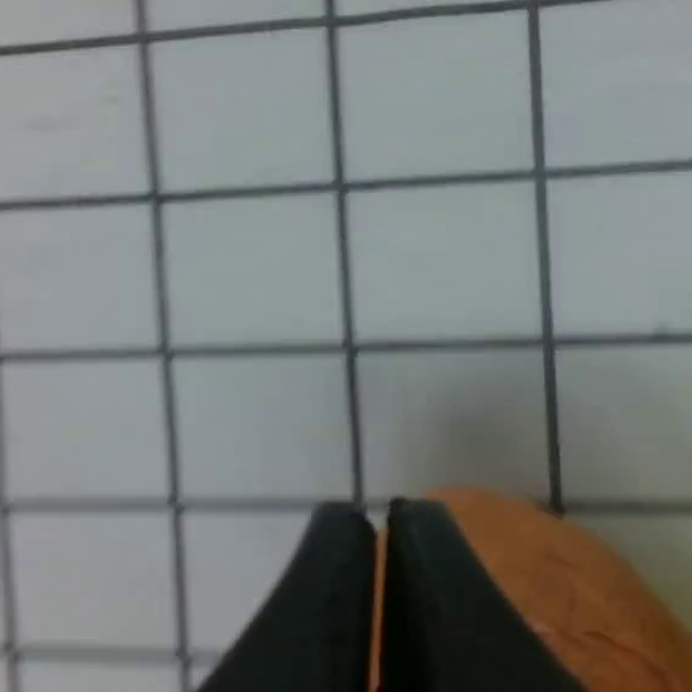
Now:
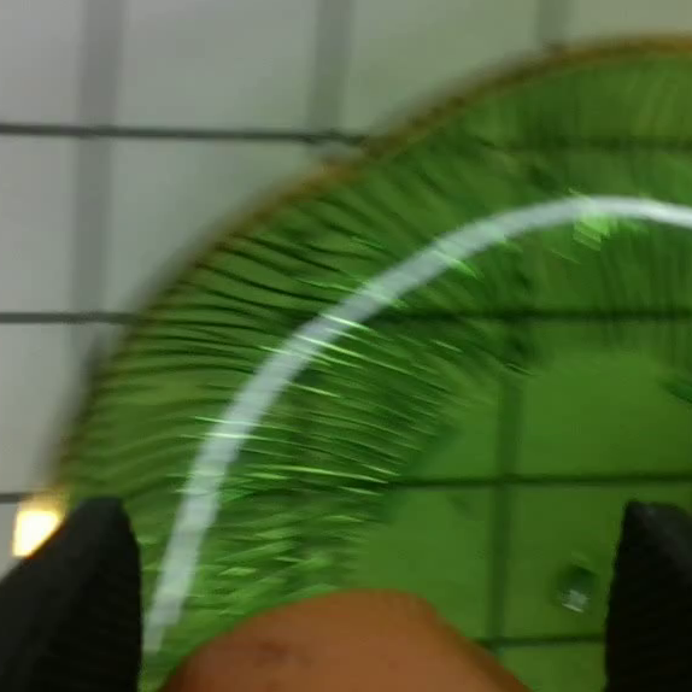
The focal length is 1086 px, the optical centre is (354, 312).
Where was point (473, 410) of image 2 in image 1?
out of view
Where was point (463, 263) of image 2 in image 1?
out of view
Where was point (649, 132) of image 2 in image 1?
out of view
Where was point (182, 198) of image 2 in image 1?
out of view
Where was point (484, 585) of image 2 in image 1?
out of view
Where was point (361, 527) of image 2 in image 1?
out of view
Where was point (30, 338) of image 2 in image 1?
out of view
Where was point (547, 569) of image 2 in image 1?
out of view
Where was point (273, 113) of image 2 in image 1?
out of view
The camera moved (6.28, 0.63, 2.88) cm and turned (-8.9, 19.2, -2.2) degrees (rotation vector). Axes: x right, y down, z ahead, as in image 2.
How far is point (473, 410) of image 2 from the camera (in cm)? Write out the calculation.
Match in image 1: out of view, so can't triangulate
Estimated depth ≈ 24.3 cm
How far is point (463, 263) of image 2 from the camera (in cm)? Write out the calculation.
Match in image 1: out of view, so can't triangulate
Estimated depth ≈ 23.2 cm
